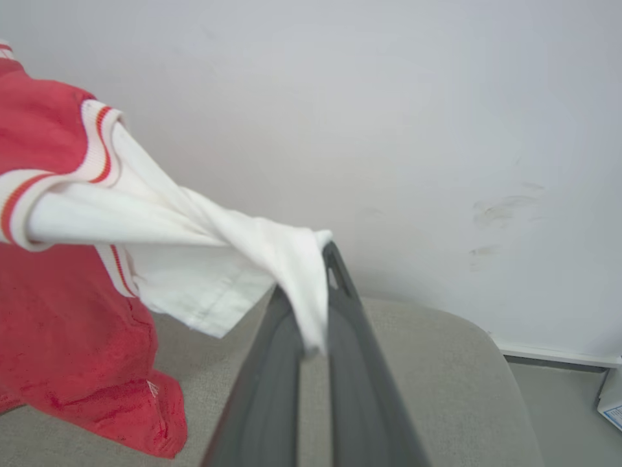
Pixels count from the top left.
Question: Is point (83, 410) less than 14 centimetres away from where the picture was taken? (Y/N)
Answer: N

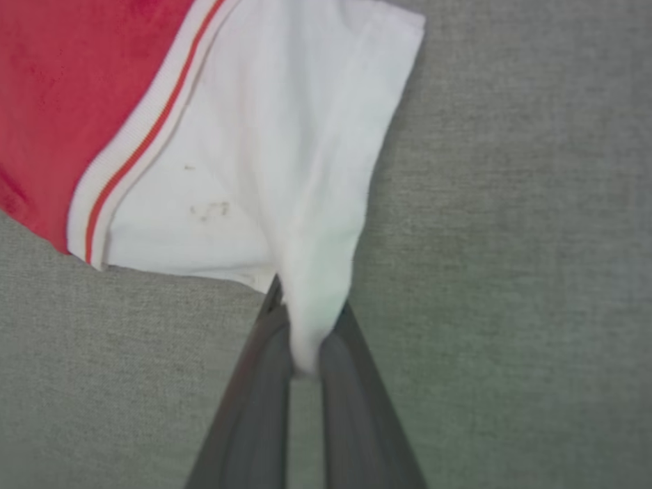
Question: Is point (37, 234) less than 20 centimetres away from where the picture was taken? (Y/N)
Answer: Y

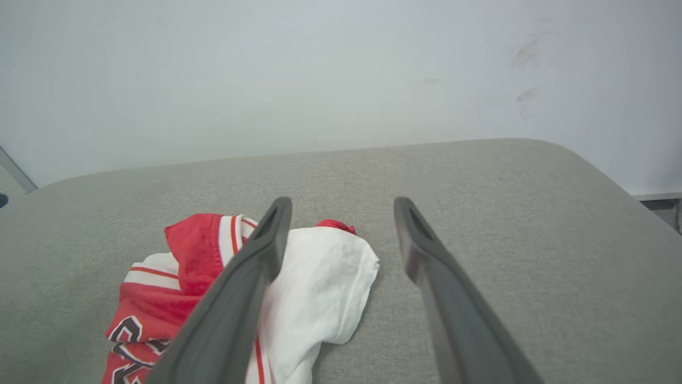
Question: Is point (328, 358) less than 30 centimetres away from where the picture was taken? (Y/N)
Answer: Y

